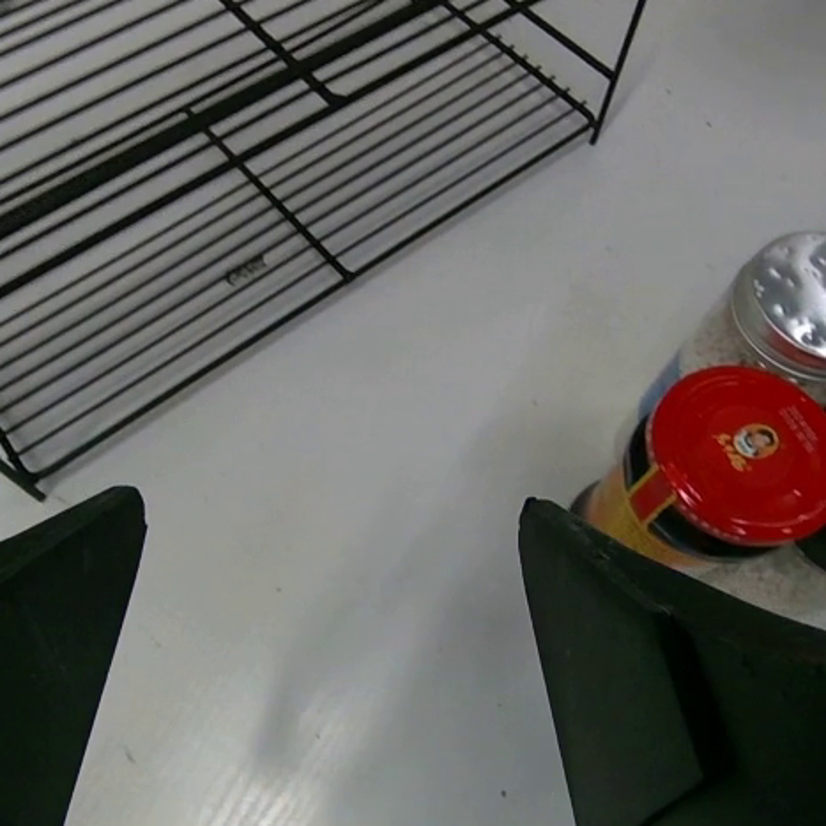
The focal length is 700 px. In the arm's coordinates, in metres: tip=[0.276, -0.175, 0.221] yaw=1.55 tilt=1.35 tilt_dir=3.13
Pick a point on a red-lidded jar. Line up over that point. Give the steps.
Red-lidded jar: pixel (731, 473)
Spot straight below the gripper: (354, 661)
Error right in the image ≈ 0.130 m
Error up in the image ≈ 0.042 m
Image right, in the arm's axes = (cos(yaw), sin(yaw)) = (cos(1.55), sin(1.55)) = (0.021, 1.000)
Image up, in the arm's axes = (-sin(yaw), cos(yaw)) = (-1.000, 0.021)
Move = error right × image right + error up × image up = 0.130 × (0.021, 1.000) + 0.042 × (-1.000, 0.021) = (-0.039, 0.131) m
New position = tip + move = (0.276, -0.175) + (-0.039, 0.131) = (0.237, -0.044) m
Length of the move = √((-0.039)² + 0.131²) = 0.137 m
Already lined up (within 0.02 m)? 0.137 ≥ 0.02, so no
